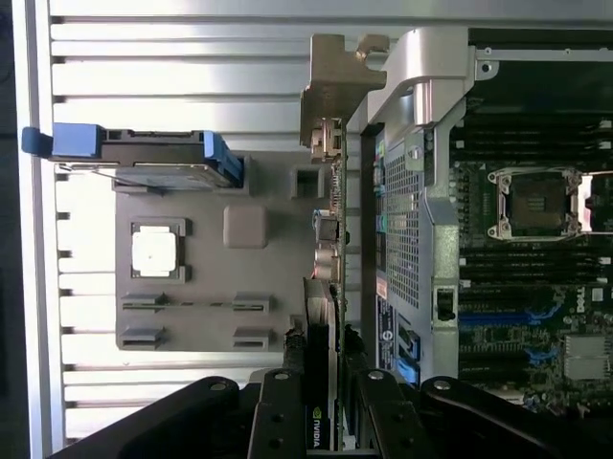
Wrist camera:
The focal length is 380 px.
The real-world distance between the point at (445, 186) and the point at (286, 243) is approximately 189 millimeters.
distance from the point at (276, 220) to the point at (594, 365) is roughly 363 millimeters
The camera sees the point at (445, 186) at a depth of 244 millimeters.
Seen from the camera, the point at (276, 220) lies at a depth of 391 millimeters.
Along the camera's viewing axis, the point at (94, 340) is 396 millimeters out.
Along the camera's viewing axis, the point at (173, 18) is 388 millimeters out.
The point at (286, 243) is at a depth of 392 millimeters.
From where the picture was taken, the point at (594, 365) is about 387 millimeters away.
